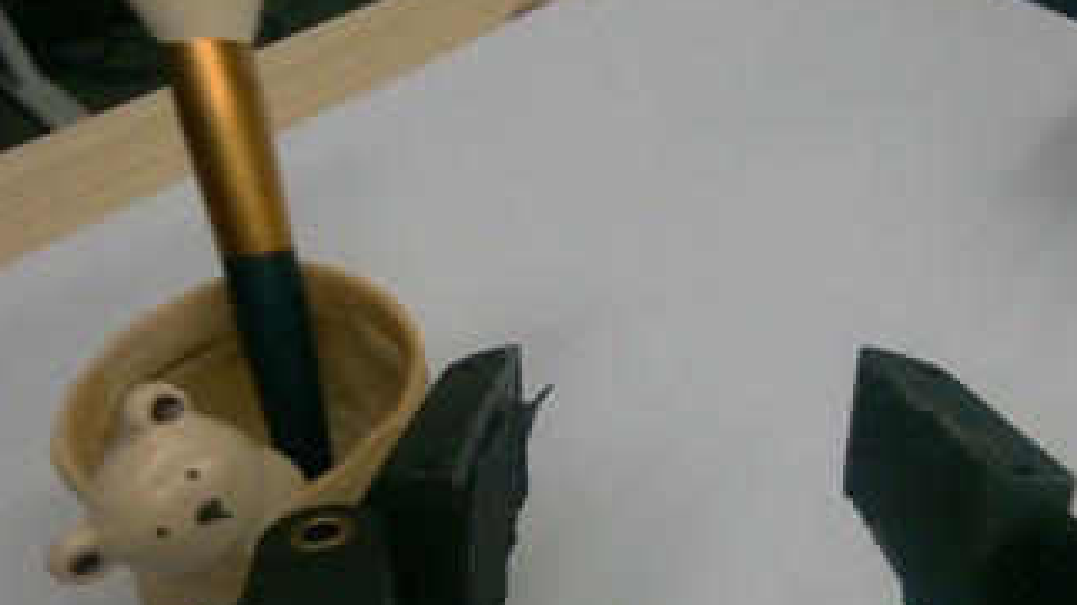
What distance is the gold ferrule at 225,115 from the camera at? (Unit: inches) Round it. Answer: 6 in
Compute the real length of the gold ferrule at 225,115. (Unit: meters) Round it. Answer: 0.05 m
